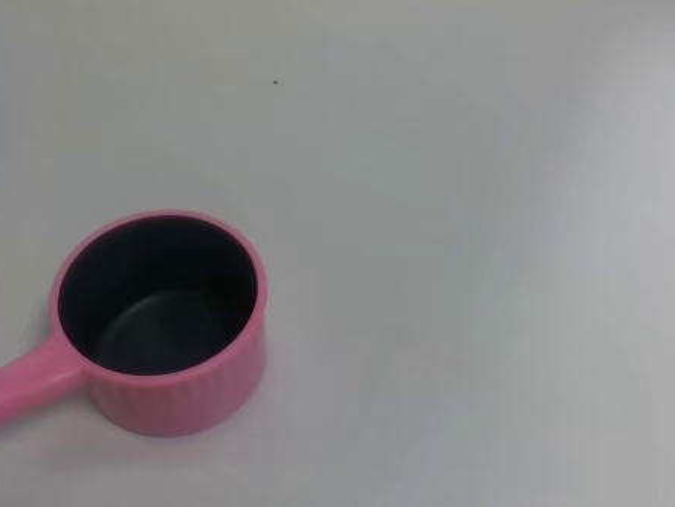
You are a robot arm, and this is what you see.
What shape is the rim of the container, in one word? Round
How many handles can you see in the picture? Just one
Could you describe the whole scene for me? A small pink pot with a dark interior sits on a plain, pale surface. Its handle reaches out of view at the left edge, and the pot looks empty. The rest of the surface is almost bare, apart from a tiny dark speck.
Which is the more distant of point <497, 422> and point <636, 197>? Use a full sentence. Comparing point <636, 197> and point <497, 422>, the more distant object is point <636, 197>.
